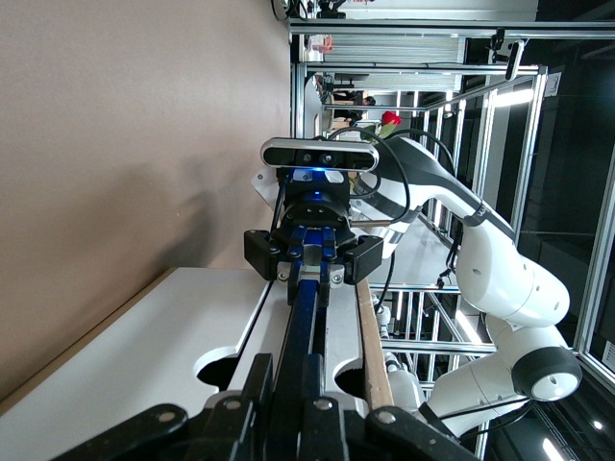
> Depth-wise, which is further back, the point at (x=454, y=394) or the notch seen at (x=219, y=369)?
The point at (x=454, y=394)
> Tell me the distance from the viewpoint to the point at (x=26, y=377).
0.210 m
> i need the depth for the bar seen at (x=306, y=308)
0.218 m
